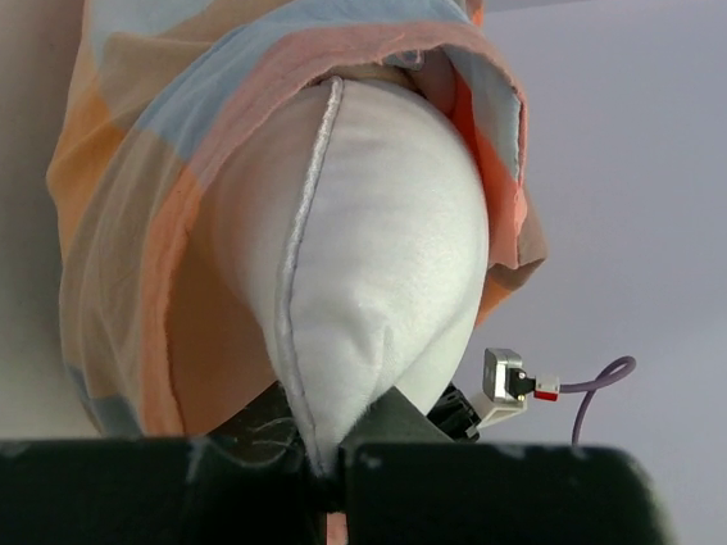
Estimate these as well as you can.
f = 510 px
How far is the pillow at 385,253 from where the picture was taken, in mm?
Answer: Roughly 112 mm.
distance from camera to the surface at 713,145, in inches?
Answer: Roughly 26.7 in.
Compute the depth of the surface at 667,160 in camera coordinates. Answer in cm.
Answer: Roughly 69.5 cm.
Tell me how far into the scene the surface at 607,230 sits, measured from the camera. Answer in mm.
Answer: Roughly 720 mm.
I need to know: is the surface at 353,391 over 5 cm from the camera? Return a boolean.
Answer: True
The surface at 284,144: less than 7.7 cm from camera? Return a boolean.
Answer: False
